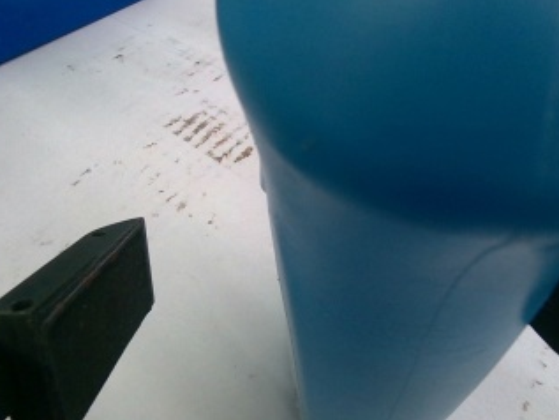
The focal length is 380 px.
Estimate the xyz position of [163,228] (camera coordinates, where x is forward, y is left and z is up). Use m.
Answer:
(0.222, 0.066, -0.011)

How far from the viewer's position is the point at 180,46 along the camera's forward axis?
349mm

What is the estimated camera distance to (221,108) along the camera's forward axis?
0.29m

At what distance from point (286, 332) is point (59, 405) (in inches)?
4.96

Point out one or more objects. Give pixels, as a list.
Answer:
- bottle (452, 217)

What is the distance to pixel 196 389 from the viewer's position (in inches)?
6.56

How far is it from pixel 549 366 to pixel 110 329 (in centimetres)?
17.6

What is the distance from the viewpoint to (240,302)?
0.19 meters

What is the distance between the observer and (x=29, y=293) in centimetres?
6.3

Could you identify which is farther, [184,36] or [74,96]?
[184,36]

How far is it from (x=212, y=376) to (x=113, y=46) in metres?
0.32

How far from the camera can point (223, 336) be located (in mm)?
180

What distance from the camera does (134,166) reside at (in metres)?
0.26

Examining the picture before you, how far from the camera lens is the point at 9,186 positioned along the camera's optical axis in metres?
0.25

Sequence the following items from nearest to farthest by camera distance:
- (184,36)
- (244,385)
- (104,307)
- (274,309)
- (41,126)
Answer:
(104,307), (244,385), (274,309), (41,126), (184,36)

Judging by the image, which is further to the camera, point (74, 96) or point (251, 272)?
point (74, 96)

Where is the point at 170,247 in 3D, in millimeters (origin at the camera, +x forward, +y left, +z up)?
(214, 60, -21)

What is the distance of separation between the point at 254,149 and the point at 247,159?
0.01 m
